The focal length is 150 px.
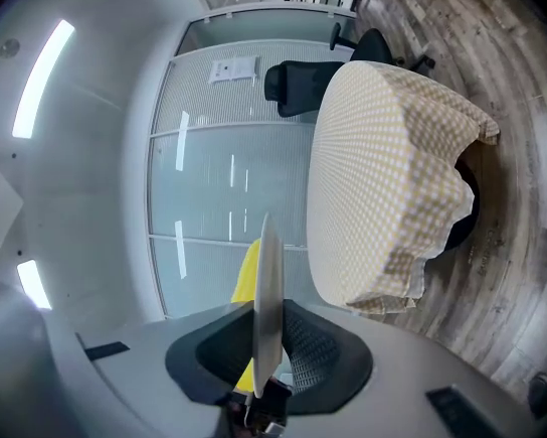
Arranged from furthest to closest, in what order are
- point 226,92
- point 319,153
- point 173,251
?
point 173,251 → point 226,92 → point 319,153

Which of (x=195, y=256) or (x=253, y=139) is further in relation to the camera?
(x=195, y=256)

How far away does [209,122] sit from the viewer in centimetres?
120.8

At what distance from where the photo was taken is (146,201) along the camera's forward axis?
131.1cm

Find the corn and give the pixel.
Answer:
(244,269)

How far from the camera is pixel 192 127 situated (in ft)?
4.01

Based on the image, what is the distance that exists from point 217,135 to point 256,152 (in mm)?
401

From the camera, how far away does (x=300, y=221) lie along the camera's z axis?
1267 mm

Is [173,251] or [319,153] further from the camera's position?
[173,251]

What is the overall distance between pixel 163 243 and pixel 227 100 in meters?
1.54

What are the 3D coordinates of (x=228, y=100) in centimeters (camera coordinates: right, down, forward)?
(-40.2, -109.4, 117.4)

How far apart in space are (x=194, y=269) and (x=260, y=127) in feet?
4.83

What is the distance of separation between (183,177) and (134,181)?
2.312 ft

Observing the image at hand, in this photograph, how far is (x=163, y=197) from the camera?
51.81 inches

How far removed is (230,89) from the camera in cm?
115.9

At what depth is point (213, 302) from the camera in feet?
4.64

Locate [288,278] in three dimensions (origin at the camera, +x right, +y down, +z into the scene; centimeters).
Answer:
(13.6, 54.6, 133.6)

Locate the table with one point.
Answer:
(371, 161)

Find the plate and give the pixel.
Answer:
[267, 293]

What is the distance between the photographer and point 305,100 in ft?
3.18
